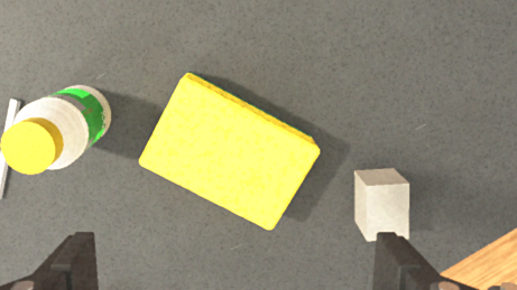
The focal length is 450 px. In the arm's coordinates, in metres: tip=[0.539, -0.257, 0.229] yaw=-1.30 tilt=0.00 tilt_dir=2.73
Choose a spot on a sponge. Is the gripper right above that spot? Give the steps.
Sponge: pixel (229, 151)
Where the gripper would land: (235, 135)
Error right in the picture ≈ -0.003 m
Error up in the picture ≈ -0.012 m
Picture right, in the arm's axes = (cos(yaw), sin(yaw)) = (cos(-1.30), sin(-1.30)) = (0.267, -0.964)
Picture up, in the arm's axes = (-sin(yaw), cos(yaw)) = (0.964, 0.267)
Move = error right × picture right + error up × picture up = -0.003 × (0.267, -0.964) + (-0.012) × (0.964, 0.267) = (-0.012, 0.000) m
Goal = tip + move = (0.539, -0.257) + (-0.012, 0.000) = (0.527, -0.257) m
Length of the move = √((-0.012)² + 0.000²) = 0.012 m
Lined up (within 0.02 m)? 0.012 < 0.02, so yes
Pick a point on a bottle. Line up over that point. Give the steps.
Bottle: pixel (55, 130)
Where the gripper would land: (235, 135)
Error right in the picture ≈ -0.101 m
Error up in the picture ≈ 0.014 m
Picture right, in the arm's axes = (cos(yaw), sin(yaw)) = (cos(-1.30), sin(-1.30)) = (0.267, -0.964)
Picture up, in the arm's axes = (-sin(yaw), cos(yaw)) = (0.964, 0.267)
Move = error right × picture right + error up × picture up = -0.101 × (0.267, -0.964) + 0.014 × (0.964, 0.267) = (-0.013, 0.101) m
Goal = tip + move = (0.539, -0.257) + (-0.013, 0.101) = (0.526, -0.156) m
Length of the move = √((-0.013)² + 0.101²) = 0.102 m
Lined up already (within 0.02 m)? 0.102 ≥ 0.02, so no
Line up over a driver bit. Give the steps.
Driver bit: pixel (1, 164)
Where the gripper would land: (235, 135)
Error right in the picture ≈ -0.174 m
Error up in the picture ≈ -0.030 m
Picture right, in the arm's axes = (cos(yaw), sin(yaw)) = (cos(-1.30), sin(-1.30)) = (0.267, -0.964)
Picture up, in the arm's axes = (-sin(yaw), cos(yaw)) = (0.964, 0.267)
Move = error right × picture right + error up × picture up = -0.174 × (0.267, -0.964) + (-0.030) × (0.964, 0.267) = (-0.075, 0.160) m
Goal = tip + move = (0.539, -0.257) + (-0.075, 0.160) = (0.464, -0.097) m
Length of the move = √((-0.075)² + 0.160²) = 0.177 m
Lined up already (within 0.02 m)? 0.177 ≥ 0.02, so no
